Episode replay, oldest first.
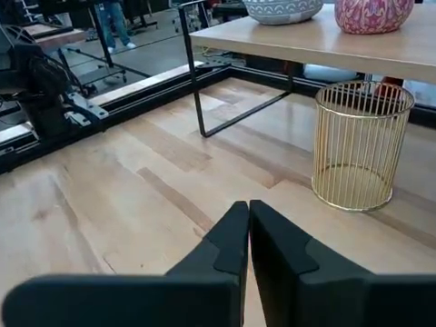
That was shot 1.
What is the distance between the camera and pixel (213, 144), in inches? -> 16.9
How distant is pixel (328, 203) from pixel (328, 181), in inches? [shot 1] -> 1.0
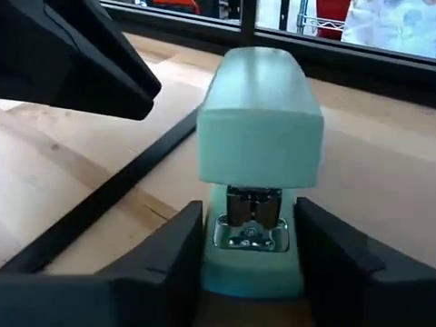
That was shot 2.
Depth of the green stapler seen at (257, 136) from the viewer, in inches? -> 2.8
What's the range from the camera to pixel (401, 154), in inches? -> 5.5
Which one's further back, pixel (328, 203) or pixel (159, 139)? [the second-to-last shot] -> pixel (159, 139)
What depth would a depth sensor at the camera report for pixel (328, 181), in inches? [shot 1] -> 11.4
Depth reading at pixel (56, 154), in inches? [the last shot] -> 5.7
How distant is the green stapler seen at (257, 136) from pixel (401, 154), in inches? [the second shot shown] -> 4.1
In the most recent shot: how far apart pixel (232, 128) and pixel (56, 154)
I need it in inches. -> 4.3
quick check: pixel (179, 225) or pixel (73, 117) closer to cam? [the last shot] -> pixel (179, 225)
